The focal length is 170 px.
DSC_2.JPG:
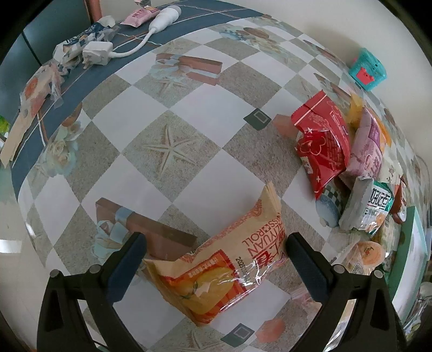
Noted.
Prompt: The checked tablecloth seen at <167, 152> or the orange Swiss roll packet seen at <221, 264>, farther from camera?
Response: The checked tablecloth is the farther one.

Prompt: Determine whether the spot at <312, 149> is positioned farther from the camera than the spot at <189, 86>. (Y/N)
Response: N

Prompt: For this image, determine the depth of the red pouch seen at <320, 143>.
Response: 117 millimetres from the camera.

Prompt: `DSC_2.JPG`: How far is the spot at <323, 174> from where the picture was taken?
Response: The spot at <323, 174> sits about 122 millimetres away.

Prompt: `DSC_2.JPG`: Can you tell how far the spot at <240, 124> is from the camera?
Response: The depth is 145 millimetres.

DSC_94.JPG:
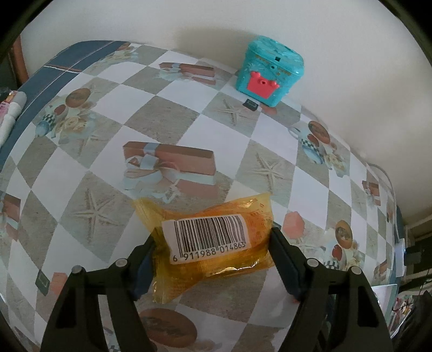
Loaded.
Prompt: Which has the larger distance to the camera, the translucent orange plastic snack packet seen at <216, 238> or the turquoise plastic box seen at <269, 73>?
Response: The turquoise plastic box, I'd say.

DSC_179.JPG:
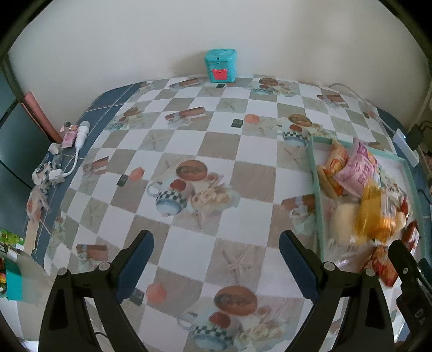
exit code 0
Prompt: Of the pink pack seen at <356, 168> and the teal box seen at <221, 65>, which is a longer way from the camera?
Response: The teal box sits farther back.

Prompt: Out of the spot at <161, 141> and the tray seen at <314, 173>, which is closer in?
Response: The tray seen at <314, 173>.

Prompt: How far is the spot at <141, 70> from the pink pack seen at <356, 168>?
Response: Looks like 670 millimetres.

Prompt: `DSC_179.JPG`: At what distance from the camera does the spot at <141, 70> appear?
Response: Roughly 453 millimetres from the viewpoint.

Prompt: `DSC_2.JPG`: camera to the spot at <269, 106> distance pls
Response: I'd estimate 156 millimetres.

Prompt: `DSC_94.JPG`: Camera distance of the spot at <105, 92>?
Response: Depth: 163 millimetres.

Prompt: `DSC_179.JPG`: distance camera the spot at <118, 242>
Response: About 216 millimetres.

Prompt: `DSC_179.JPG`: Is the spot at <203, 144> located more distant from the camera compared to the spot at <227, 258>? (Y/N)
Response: Y

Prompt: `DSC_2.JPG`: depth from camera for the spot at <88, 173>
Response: 120 millimetres, roughly.

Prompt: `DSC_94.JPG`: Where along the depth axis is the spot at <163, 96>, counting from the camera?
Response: It's roughly 180 millimetres from the lens.

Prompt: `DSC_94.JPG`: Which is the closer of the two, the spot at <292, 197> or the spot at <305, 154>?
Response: That's the spot at <292, 197>.

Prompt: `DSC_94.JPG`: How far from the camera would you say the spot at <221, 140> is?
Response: The spot at <221, 140> sits about 175 millimetres away.

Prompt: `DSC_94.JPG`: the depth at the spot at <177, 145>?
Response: About 159 millimetres from the camera.

